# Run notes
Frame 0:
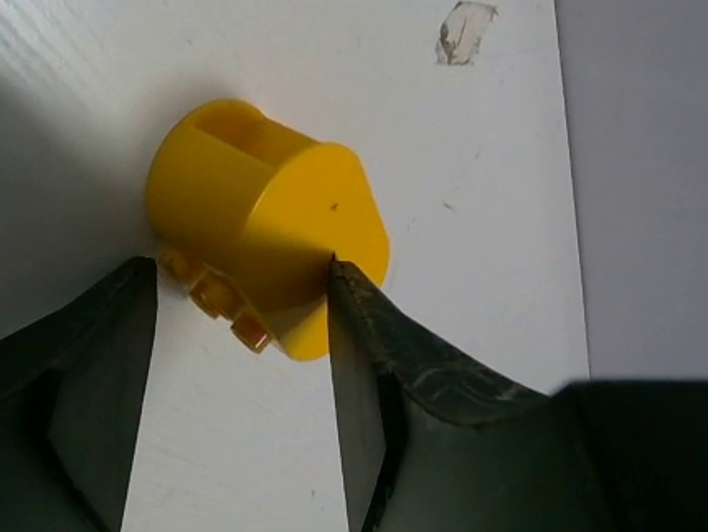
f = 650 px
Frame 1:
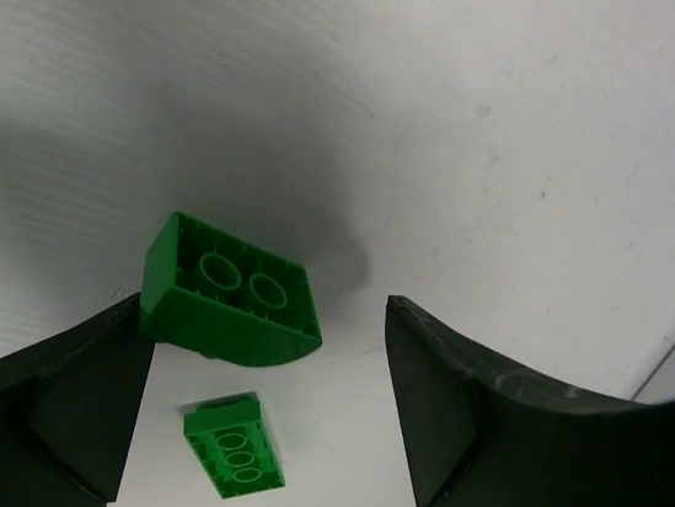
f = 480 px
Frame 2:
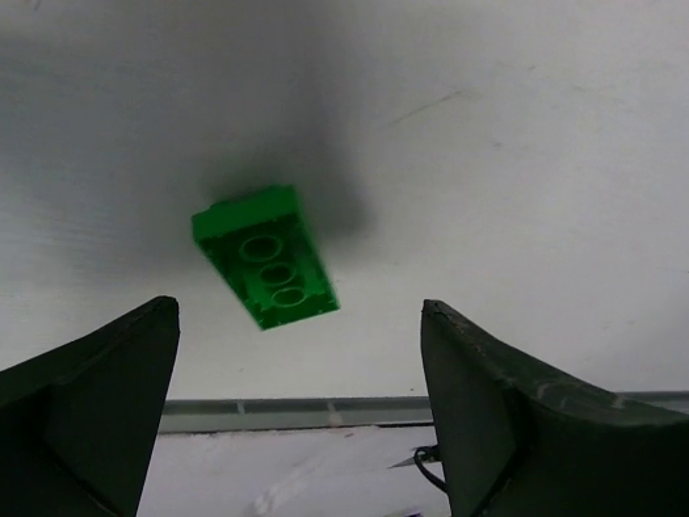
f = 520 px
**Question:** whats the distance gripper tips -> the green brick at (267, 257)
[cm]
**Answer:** Approximately 2.1 cm.

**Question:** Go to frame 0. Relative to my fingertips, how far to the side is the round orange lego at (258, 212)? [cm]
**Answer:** Close to 0.5 cm to the right.

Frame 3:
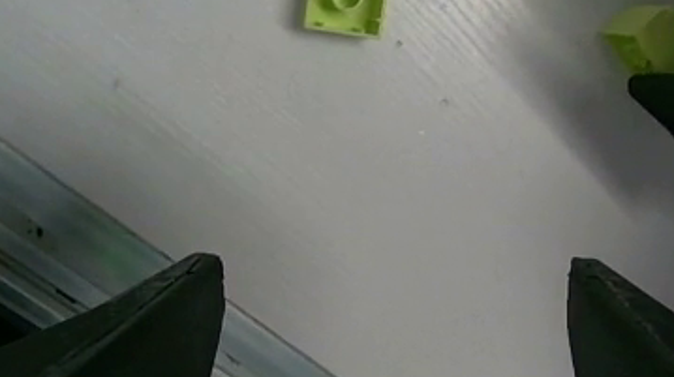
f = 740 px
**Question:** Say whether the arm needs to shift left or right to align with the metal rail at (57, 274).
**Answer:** Left for the metal rail at (57, 274).

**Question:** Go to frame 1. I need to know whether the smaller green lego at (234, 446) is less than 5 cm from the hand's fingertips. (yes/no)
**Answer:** No

